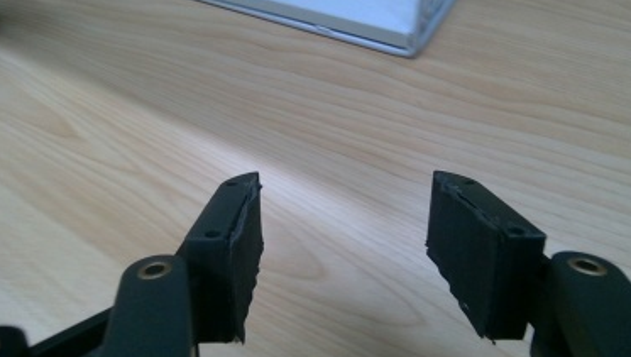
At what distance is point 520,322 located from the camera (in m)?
0.075

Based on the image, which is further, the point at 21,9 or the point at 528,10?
the point at 21,9

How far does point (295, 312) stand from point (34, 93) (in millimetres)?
213

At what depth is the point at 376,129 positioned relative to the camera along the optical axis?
0.189 m

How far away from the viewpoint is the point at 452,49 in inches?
8.62

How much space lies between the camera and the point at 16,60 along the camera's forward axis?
24.5cm

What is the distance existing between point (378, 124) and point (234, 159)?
0.076m

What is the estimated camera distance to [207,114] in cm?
20.4

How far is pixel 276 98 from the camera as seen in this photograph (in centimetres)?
20.6

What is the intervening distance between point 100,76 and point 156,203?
0.112 m

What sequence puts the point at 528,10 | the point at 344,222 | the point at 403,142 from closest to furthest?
the point at 344,222 < the point at 403,142 < the point at 528,10

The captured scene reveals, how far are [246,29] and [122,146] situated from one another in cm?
11.3

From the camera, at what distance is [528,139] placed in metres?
0.178

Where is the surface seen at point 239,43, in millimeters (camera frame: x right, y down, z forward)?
(-50, -88, 238)

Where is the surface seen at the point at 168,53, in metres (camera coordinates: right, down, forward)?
(-0.096, -0.082, 0.237)

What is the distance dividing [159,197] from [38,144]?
0.087 m

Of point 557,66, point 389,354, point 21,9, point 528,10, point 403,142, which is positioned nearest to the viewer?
point 389,354

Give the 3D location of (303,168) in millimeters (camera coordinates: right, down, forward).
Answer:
(-6, -5, 178)

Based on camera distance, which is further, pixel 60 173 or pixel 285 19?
pixel 285 19

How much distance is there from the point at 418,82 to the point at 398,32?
30 mm

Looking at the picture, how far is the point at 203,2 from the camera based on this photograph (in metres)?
0.267

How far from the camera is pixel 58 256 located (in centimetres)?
16.1

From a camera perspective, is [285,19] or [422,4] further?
[285,19]
